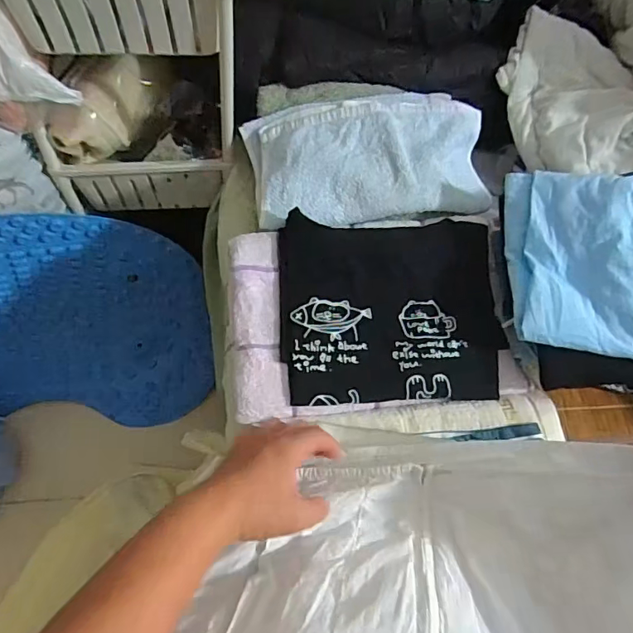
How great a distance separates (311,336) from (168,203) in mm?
409

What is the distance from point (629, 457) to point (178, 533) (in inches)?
14.28

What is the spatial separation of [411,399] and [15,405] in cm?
84.5

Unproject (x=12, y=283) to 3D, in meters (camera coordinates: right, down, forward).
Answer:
(-0.495, -0.053, 0.799)

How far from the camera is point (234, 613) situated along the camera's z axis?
38.7 centimetres

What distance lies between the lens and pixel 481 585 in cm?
39.5

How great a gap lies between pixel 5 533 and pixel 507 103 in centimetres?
106.1

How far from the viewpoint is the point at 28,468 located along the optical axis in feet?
2.983

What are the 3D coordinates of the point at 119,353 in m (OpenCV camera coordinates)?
(-0.381, 0.071, 0.949)

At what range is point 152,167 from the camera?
74.3 centimetres

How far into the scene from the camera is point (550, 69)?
69.0 centimetres

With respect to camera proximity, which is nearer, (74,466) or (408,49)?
(408,49)

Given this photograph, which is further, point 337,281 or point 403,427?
point 337,281

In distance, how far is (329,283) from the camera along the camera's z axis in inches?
23.08

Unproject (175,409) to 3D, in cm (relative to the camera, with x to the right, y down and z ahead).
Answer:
(-29.0, 19.1, 100.6)

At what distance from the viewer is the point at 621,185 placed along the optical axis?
532mm

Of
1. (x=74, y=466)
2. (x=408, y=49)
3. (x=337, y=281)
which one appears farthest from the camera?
(x=74, y=466)

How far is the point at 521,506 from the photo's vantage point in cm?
42.2

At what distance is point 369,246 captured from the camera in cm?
61.4

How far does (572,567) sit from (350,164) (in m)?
0.487

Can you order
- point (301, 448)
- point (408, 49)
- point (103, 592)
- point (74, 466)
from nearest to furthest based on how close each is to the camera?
point (103, 592) < point (301, 448) < point (408, 49) < point (74, 466)

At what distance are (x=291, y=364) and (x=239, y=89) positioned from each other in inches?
15.68

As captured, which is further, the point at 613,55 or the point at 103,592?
the point at 613,55
